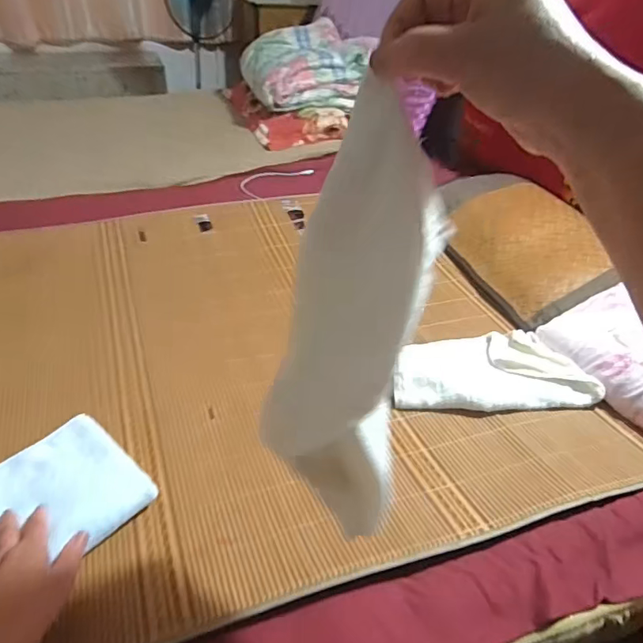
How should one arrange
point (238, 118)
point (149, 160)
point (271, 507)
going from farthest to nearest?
point (238, 118) > point (149, 160) > point (271, 507)

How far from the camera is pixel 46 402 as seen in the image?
0.695 metres

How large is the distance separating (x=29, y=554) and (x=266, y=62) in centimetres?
187.1

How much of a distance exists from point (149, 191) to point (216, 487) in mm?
1051

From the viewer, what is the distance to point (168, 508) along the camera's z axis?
557 mm

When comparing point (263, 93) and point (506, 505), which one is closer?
point (506, 505)

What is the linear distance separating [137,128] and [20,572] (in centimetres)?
159.7

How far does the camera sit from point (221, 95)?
7.228 feet

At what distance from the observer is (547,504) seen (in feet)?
1.912

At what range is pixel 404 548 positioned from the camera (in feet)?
1.715

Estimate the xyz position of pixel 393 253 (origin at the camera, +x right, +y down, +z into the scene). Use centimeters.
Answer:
(4.6, -4.1, 32.9)

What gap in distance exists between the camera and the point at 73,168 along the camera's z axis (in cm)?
159.9

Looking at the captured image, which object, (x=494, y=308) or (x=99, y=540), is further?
(x=494, y=308)

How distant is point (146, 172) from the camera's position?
163.6 centimetres

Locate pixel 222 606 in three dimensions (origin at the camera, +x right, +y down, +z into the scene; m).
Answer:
(-0.101, 0.292, 0.452)

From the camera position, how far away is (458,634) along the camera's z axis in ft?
1.517

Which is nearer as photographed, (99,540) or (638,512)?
(99,540)

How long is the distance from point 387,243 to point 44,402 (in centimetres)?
60.9

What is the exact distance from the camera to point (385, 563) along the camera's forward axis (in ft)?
1.644

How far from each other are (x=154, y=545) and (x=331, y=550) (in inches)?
7.99

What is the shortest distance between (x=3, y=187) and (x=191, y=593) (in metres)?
1.486

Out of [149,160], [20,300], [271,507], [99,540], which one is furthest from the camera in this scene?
[149,160]

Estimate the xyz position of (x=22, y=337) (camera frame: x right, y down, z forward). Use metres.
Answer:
(-0.511, 0.031, 0.812)
